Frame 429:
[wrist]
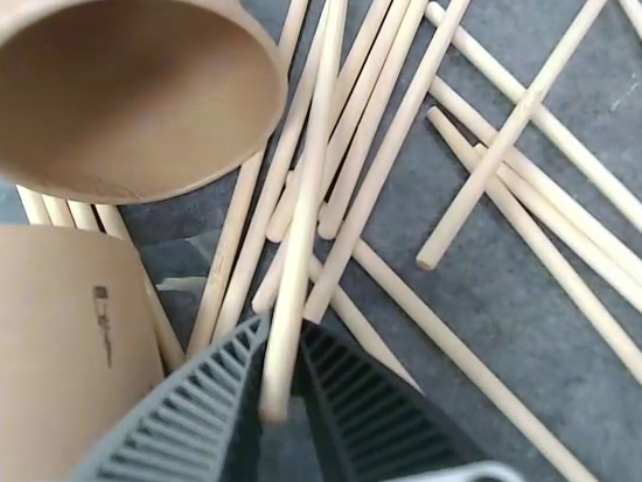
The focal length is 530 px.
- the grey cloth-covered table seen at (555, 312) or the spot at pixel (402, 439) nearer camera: the spot at pixel (402, 439)
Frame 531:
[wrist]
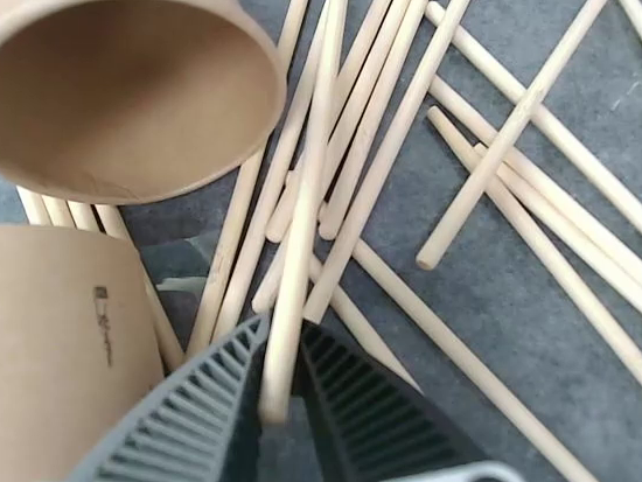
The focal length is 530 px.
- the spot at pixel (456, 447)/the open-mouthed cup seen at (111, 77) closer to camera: the spot at pixel (456, 447)
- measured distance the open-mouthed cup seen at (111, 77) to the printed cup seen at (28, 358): 0.107 m
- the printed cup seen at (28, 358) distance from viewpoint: 0.088 m
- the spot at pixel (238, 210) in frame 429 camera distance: 0.155 m
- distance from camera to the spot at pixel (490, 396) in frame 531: 0.144 m
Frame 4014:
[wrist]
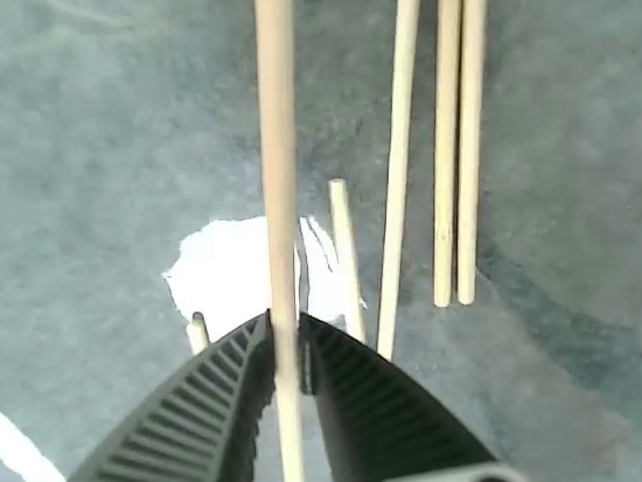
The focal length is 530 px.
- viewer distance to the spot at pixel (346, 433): 0.091 m
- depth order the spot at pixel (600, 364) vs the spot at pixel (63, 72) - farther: the spot at pixel (600, 364)
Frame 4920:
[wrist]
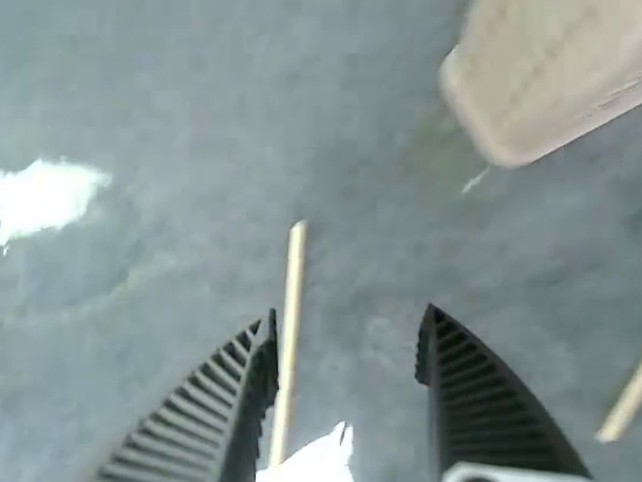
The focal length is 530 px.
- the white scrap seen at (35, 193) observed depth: 0.302 m
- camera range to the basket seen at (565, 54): 0.180 m
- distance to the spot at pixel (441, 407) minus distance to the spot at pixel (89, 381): -0.194 m
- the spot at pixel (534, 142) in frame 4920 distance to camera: 0.252 m
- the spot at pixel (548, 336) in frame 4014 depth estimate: 0.200 m
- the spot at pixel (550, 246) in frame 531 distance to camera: 0.158 m
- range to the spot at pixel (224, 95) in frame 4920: 0.300 m
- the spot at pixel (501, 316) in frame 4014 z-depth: 0.196 m
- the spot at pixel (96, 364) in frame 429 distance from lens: 0.097 m
